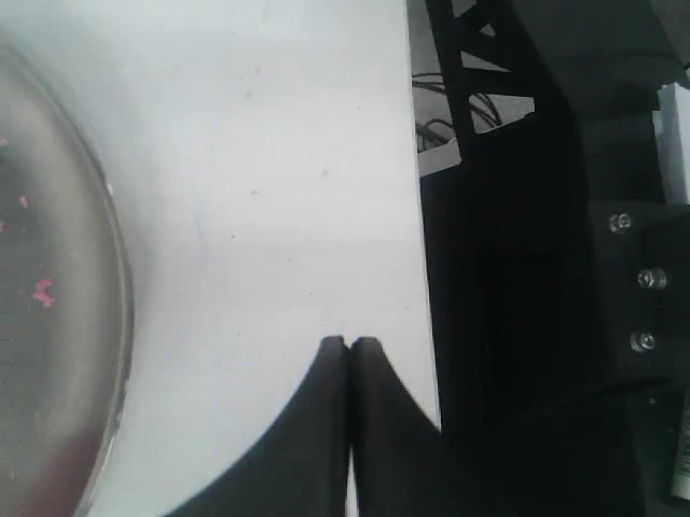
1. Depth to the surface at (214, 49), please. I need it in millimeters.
That's 229 mm.
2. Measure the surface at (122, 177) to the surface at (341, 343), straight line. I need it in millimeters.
Straight line: 136 mm.
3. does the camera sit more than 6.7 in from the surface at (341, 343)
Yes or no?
No
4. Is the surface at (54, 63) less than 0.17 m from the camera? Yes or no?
No
